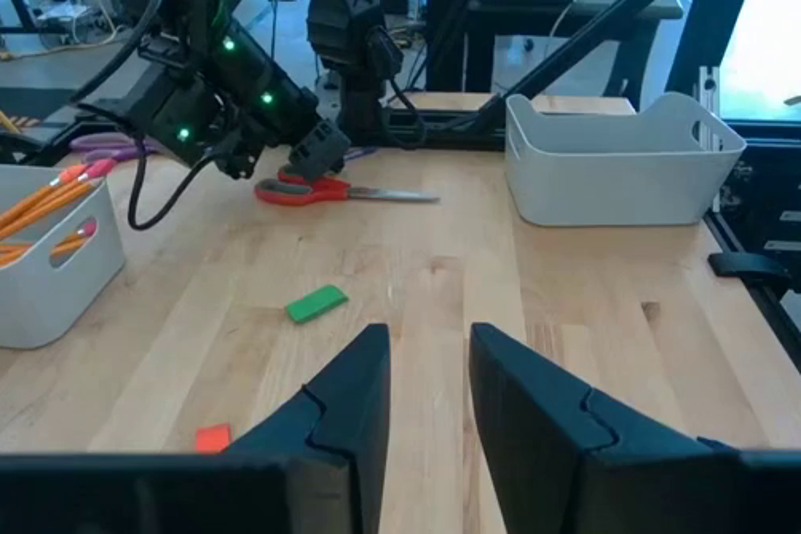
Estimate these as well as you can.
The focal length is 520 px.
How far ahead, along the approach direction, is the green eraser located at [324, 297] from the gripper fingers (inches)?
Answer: 11.3 inches.
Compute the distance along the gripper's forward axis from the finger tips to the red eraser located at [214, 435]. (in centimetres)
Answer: 17.0 centimetres.
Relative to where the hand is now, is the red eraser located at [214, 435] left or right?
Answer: Left.
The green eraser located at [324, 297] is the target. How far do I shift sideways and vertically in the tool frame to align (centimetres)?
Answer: Left: 5.9 centimetres / down: 11.7 centimetres.
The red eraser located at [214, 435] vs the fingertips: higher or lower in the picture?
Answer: Lower.
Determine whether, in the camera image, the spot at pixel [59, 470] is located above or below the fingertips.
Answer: Below.
